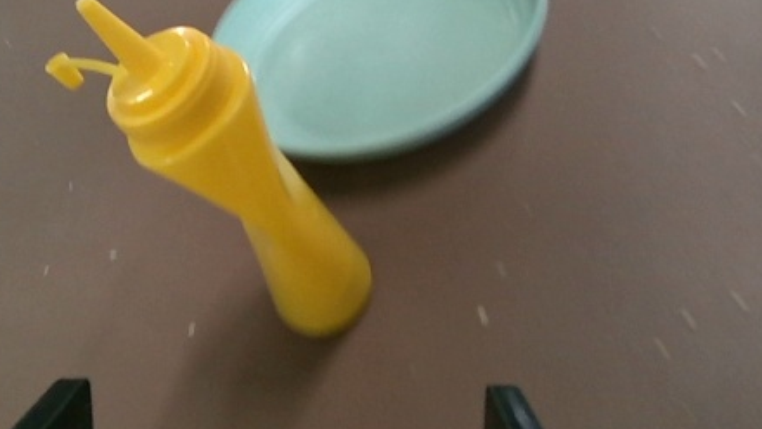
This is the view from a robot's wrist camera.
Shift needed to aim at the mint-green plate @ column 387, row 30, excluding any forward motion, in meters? right by 0.042 metres, up by 0.106 metres
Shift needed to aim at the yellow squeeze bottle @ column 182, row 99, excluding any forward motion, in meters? left by 0.031 metres, up by 0.072 metres
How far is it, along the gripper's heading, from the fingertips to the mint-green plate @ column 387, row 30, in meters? 0.252 metres
